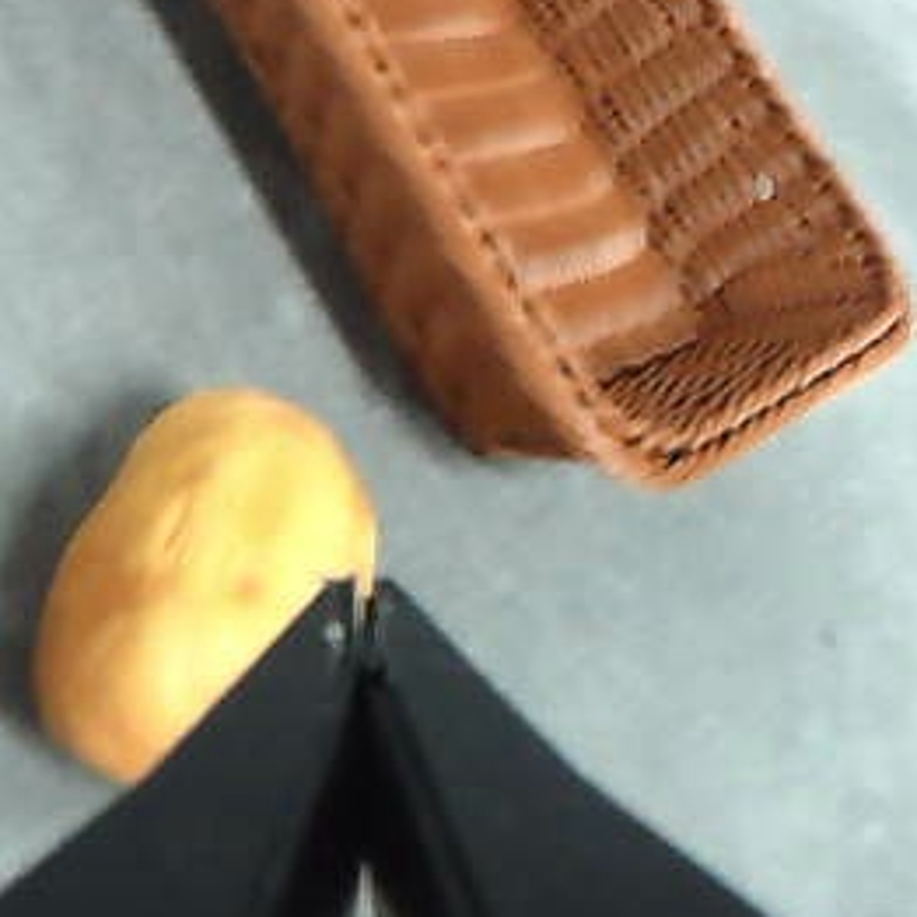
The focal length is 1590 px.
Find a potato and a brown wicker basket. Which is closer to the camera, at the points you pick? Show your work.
Potato: pixel (236, 505), depth ~ 30.4 cm
Brown wicker basket: pixel (624, 267), depth ~ 51.2 cm
Depths: 30.4 < 51.2
Answer: potato
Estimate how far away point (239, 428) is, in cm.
32.0
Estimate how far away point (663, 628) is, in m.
0.444
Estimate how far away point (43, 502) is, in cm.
34.1
